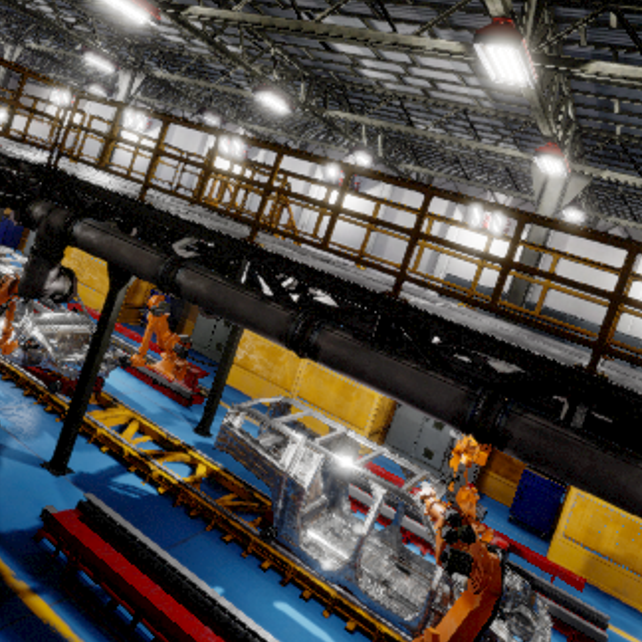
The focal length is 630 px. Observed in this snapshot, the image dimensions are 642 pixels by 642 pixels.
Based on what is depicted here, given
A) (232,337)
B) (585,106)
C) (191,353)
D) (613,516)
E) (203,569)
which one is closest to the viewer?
(203,569)

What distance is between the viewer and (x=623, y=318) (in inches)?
1186

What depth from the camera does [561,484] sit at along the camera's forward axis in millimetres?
14956

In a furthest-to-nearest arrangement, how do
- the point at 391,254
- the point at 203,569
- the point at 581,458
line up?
the point at 391,254 > the point at 203,569 > the point at 581,458

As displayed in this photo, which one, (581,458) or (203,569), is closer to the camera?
(581,458)

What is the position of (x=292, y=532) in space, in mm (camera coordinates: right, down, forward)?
(-476, 2716, 9159)

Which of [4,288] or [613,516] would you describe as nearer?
[4,288]

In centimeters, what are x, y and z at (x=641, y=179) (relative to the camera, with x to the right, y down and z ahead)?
(742, -350, 1604)

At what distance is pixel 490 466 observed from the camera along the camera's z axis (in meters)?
16.5

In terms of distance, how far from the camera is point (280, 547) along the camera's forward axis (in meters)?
9.62

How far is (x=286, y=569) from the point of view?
9.53 m

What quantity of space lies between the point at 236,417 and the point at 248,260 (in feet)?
8.52

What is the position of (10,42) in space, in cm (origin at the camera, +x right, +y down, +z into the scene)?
(-1375, -1226, 2476)

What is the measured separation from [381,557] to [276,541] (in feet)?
5.33

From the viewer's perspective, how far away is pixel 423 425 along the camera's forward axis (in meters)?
16.3

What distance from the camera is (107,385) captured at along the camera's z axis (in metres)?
13.5

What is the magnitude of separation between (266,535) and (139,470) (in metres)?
2.42

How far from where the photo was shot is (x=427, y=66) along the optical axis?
15026 mm

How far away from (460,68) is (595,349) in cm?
994

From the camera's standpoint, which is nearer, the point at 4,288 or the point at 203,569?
the point at 203,569

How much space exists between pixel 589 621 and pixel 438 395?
6910mm

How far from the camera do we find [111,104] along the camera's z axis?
358 inches

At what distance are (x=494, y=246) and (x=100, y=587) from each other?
2774cm
